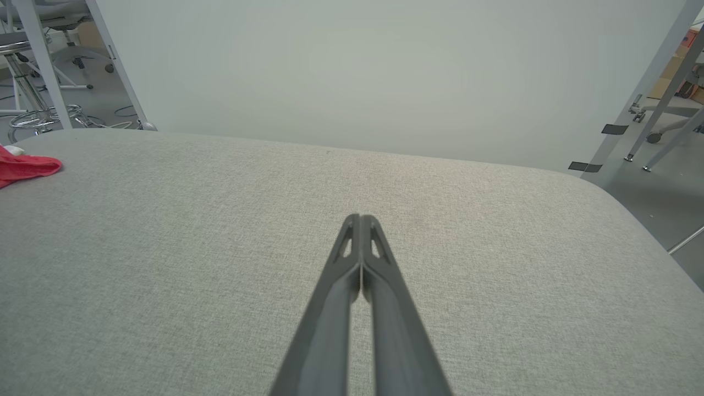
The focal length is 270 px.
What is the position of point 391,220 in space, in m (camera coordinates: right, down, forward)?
(0.046, 0.027, 0.309)

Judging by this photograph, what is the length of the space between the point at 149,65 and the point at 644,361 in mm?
1004

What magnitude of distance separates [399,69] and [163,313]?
552mm

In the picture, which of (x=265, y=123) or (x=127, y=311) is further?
(x=265, y=123)

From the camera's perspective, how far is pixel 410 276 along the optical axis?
25.2 centimetres

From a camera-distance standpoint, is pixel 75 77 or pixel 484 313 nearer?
pixel 484 313

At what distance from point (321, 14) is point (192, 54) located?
0.338 metres

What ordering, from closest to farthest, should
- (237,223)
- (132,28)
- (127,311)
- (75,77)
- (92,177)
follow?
(127,311) → (237,223) → (92,177) → (132,28) → (75,77)

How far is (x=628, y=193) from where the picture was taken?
1133 mm

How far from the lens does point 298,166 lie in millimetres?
395

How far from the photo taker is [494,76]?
0.523m

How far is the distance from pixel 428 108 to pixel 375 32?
0.189m

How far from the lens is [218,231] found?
0.282 m

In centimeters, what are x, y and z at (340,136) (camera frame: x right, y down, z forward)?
(-2.8, -15.3, 67.4)

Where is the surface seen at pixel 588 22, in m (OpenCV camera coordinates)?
(0.403, -0.300, 0.439)

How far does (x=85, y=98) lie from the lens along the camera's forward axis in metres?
1.661

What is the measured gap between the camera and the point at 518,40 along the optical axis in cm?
47.9

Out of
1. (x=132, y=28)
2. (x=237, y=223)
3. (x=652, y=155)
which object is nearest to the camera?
(x=237, y=223)

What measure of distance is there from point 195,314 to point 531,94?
2.132ft

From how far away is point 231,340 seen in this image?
20.2cm

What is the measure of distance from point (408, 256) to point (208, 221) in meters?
0.218

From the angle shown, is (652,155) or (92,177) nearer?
(92,177)

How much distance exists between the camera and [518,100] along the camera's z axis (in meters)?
0.541
